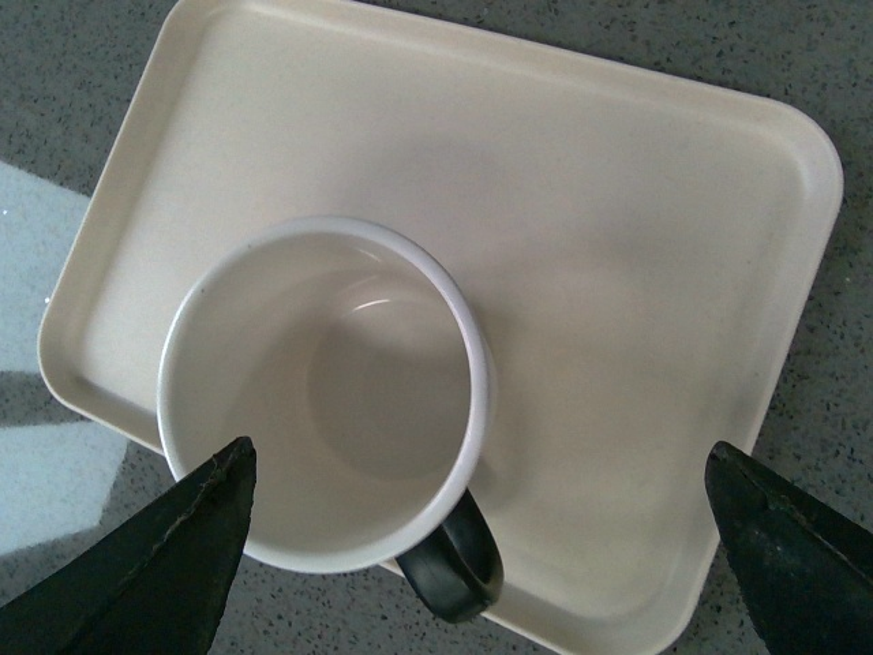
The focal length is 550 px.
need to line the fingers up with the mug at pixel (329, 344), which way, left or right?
Left.
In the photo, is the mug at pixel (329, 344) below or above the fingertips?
Above.
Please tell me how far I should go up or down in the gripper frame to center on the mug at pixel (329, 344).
5.2 centimetres down.
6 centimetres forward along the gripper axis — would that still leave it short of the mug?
Yes.
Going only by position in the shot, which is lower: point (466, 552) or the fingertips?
Point (466, 552).
